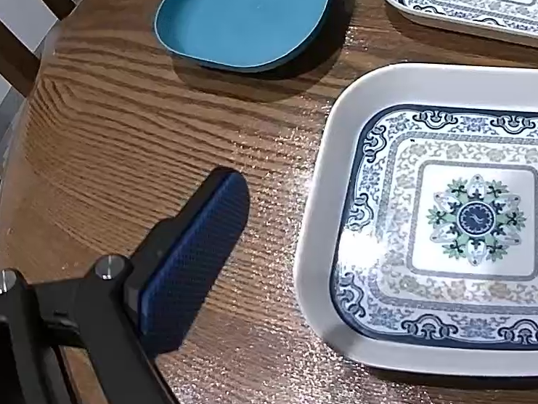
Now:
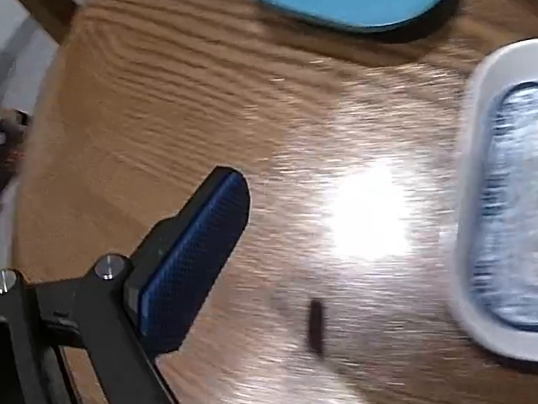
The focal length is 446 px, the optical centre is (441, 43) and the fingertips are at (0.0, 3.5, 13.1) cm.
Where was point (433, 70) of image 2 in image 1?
[314, 101]
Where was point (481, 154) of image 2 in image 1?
[345, 176]
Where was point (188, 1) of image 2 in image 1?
[122, 56]
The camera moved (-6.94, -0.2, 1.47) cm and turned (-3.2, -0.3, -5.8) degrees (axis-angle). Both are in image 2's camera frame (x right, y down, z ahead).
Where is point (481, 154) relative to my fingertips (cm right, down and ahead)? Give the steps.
Match in image 1: (345, 176)
Lens distortion: small
Without the rotation = (345, 176) rotated by (3.2, 0.3, 5.8) degrees = (337, 139)
Parallax in x = 337 − 481 = -144 px
Pixels from centre = 337 − 441 = -104 px
Depth = (focal length × move right − pixels from centre × move ahead) ÷ parallax = (446 × (-6.94) − (-104) × 1.47) ÷ (-144) = (-3095.24 − (-152.88)) ÷ (-144) = -2942.36 ÷ (-144) = 20.4 cm
Right of the camera = (x − centre x) × depth ÷ focal length = (481 − 441) × 20.4 ÷ 446 = 1.8 cm
Down from the camera = (y − centre y) × depth ÷ focal length = (154 − 43) × 20.4 ÷ 446 = 5.1 cm
From the fingertips = (right, down, depth) − fingertips = (1.8, 5.1, 20.4) − (0.0, 3.5, 13.1) = (1.8, 1.6, 7.3) cm
Would the fingertips close on that exact spot? no
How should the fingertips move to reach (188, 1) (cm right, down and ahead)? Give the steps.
Match in image 1: (122, 56)
Lens distortion: too large to triangulate
Depth ≈ 25.6 cm
Right of the camera ≈ -16.5 cm
Down from the camera ≈ -2.7 cm
From the fingertips = (right, down, depth) − fingertips = (-16.5, -2.7, 25.6) − (0.0, 3.5, 13.1) = (-16.5, -6.2, 12.5) cm
Would the fingertips close on that exact spot? no
